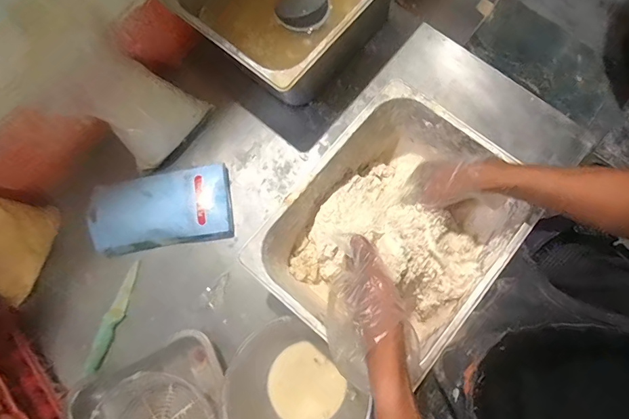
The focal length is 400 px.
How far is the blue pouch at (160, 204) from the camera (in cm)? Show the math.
Edge pixels: (87, 222), (231, 199)
Actual size ≈ 23.0 cm
Size in pixels = sqrt((231 - 87)^2 + (222 - 199)^2) = 146 px
Depth = focal length * actual size / size in pixels = 400 * 23.0 / 146 = 63.0 cm
